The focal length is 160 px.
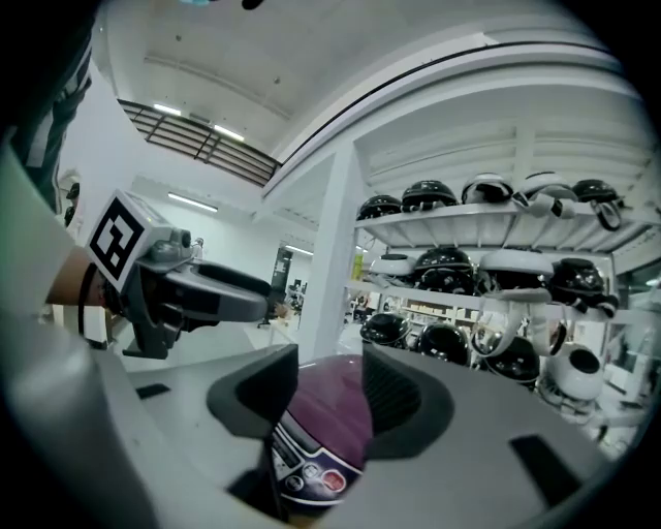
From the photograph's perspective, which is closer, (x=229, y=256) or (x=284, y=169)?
(x=284, y=169)

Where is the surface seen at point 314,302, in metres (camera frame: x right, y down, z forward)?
(-0.113, 0.244, 1.058)

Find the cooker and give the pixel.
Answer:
[334, 419]

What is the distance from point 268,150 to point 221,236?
386.7 cm

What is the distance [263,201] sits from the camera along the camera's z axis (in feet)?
9.740

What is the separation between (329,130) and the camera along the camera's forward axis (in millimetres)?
1312

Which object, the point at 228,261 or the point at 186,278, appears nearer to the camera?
the point at 186,278

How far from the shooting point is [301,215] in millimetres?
3621

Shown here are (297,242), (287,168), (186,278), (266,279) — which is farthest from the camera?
(297,242)

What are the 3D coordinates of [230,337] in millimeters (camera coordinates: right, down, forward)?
(-1651, 1163, 2194)

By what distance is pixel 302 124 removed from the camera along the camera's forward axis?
3333 mm

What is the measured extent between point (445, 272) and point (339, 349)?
0.789 m

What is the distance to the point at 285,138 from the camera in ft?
13.084

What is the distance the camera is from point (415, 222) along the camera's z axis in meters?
0.856

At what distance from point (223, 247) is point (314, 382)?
4405 mm

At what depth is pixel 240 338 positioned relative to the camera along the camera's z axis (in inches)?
88.99

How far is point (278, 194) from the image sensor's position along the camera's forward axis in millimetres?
2340

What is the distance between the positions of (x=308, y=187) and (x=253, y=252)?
2.899 meters
